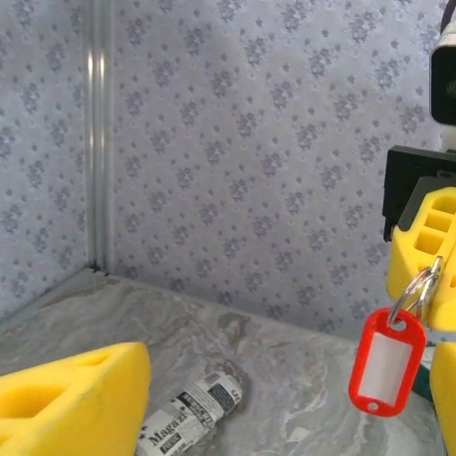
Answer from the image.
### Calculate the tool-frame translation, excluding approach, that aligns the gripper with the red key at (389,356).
35 millimeters right, then 31 millimeters down

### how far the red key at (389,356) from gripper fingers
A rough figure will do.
58 millimeters

